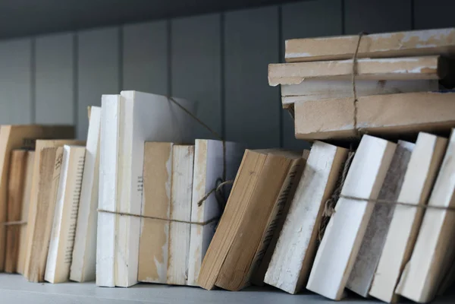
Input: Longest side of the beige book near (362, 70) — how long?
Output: 7.3 inches
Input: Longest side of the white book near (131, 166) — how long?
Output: 8.4 inches
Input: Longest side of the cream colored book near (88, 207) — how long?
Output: 7.9 inches
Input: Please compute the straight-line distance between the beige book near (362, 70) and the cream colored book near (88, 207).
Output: 13.7 inches
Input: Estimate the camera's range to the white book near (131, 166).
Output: 37.8 inches
